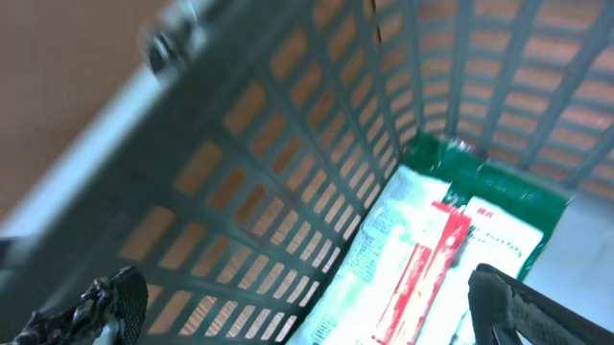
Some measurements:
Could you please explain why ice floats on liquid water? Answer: Ice floats because it is less dense than liquid water.
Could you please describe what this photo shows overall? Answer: The photo looks into a dark grey plastic basket with slotted sides. A packet with green, white and red areas lies inside it, against the slotted wall. Dark gripper fingertips can be seen at the lower left and lower right edges.
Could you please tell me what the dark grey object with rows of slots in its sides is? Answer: A plastic basket.
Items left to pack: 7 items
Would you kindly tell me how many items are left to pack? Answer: There are 7 items left to pack.
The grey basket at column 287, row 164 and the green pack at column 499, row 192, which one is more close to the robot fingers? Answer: Pretty sure it's the grey basket.
